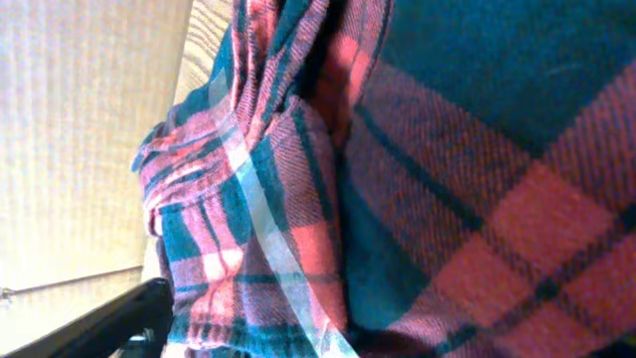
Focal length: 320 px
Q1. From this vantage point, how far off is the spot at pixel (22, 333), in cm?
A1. 33.6 cm

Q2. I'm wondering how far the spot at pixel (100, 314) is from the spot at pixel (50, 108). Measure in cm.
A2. 24.8 cm

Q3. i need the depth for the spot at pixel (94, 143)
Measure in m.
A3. 0.276 m

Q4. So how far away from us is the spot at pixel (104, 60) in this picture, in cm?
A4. 24.9 cm

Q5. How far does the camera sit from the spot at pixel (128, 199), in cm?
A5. 31.8 cm

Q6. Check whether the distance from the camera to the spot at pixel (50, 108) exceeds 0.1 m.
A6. yes

